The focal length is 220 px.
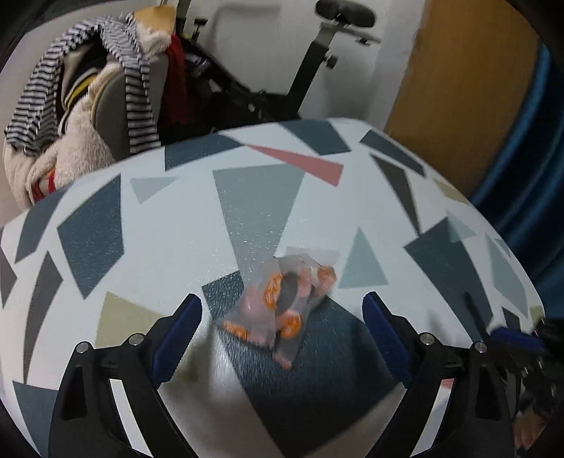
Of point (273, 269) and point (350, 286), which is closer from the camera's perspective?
point (273, 269)

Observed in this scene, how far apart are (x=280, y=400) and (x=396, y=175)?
298 mm

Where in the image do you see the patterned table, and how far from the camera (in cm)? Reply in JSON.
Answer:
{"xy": [176, 218], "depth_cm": 18.1}

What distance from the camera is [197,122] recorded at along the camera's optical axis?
69.7cm

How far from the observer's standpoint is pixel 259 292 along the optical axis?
0.396ft

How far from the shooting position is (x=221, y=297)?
143 millimetres

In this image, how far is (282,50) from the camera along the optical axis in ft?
2.31

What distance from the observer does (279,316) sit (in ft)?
0.39

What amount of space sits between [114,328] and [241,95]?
629mm

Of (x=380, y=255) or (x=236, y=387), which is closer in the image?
(x=236, y=387)

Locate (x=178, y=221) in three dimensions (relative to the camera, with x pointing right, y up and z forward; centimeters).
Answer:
(-9.1, 1.2, 17.9)

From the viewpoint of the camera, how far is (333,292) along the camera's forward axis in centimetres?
15.5

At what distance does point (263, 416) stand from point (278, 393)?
1.9 cm

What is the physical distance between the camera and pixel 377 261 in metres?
0.17

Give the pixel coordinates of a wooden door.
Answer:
[458,88]

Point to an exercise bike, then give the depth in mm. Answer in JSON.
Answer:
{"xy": [310, 63], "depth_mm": 546}

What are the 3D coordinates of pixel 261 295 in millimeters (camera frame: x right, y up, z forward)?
(-11, -34, 119)

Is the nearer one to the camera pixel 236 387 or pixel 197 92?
pixel 236 387

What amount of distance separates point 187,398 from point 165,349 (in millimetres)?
64

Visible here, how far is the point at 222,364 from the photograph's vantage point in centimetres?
11.5
